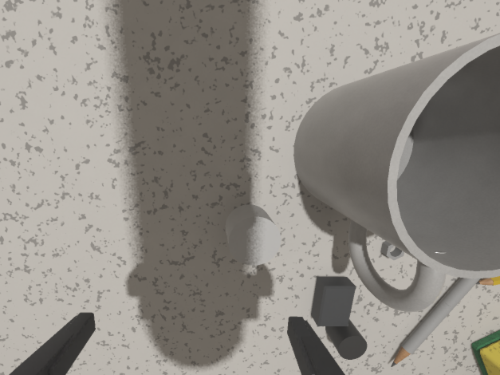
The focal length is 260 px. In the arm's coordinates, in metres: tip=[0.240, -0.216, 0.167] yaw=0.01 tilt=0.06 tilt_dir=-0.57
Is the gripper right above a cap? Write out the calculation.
Cap: at (347, 341)
Where the gripper would land: (198, 237)
Error right in the image: about 0.105 m
Error up in the image: about -0.071 m
Image right, in the arm's axes = (cos(yaw), sin(yaw)) = (cos(0.01), sin(0.01)) = (1.000, 0.010)
Image up, in the arm's axes = (-sin(yaw), cos(yaw)) = (-0.010, 1.000)
Move = error right * image right + error up * image up = 0.105 * (1.000, 0.010) + (-0.071) * (-0.010, 1.000) = (0.106, -0.070) m
Goal = tip + move = (0.240, -0.216) + (0.106, -0.070) = (0.346, -0.286) m
Distance to move = sqrt(0.106^2 + (-0.070)^2) = 0.127 m
Lined up (within 0.02 m)? 0.127 >= 0.02, so no
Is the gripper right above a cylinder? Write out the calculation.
Cylinder: at (252, 235)
Where the gripper would land: (198, 237)
Error right in the image: about 0.033 m
Error up in the image: about 0.012 m
Image right, in the arm's axes = (cos(yaw), sin(yaw)) = (cos(0.01), sin(0.01)) = (1.000, 0.010)
Image up, in the arm's axes = (-sin(yaw), cos(yaw)) = (-0.010, 1.000)
Move = error right * image right + error up * image up = 0.033 * (1.000, 0.010) + 0.012 * (-0.010, 1.000) = (0.033, 0.012) m
Goal = tip + move = (0.240, -0.216) + (0.033, 0.012) = (0.273, -0.204) m
Distance to move = sqrt(0.033^2 + 0.012^2) = 0.035 m
Lined up (within 0.02 m)? 0.035 >= 0.02, so no
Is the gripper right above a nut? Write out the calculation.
Nut: at (392, 254)
Where the gripper would land: (198, 237)
Error right in the image: about 0.141 m
Error up in the image: about -0.012 m
Image right, in the arm's axes = (cos(yaw), sin(yaw)) = (cos(0.01), sin(0.01)) = (1.000, 0.010)
Image up, in the arm's axes = (-sin(yaw), cos(yaw)) = (-0.010, 1.000)
Move = error right * image right + error up * image up = 0.141 * (1.000, 0.010) + (-0.012) * (-0.010, 1.000) = (0.141, -0.011) m
Goal = tip + move = (0.240, -0.216) + (0.141, -0.011) = (0.381, -0.227) m
Distance to move = sqrt(0.141^2 + (-0.011)^2) = 0.141 m
Lined up (within 0.02 m)? 0.141 >= 0.02, so no
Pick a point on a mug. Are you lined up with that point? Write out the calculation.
Mug: at (432, 167)
Where the gripper would land: (198, 237)
Error right in the image: about 0.138 m
Error up in the image: about 0.054 m
Image right, in the arm's axes = (cos(yaw), sin(yaw)) = (cos(0.01), sin(0.01)) = (1.000, 0.010)
Image up, in the arm's axes = (-sin(yaw), cos(yaw)) = (-0.010, 1.000)
Move = error right * image right + error up * image up = 0.138 * (1.000, 0.010) + 0.054 * (-0.010, 1.000) = (0.137, 0.055) m
Goal = tip + move = (0.240, -0.216) + (0.137, 0.055) = (0.377, -0.161) m
Distance to move = sqrt(0.137^2 + 0.055^2) = 0.148 m
Lined up (within 0.02 m)? 0.148 >= 0.02, so no
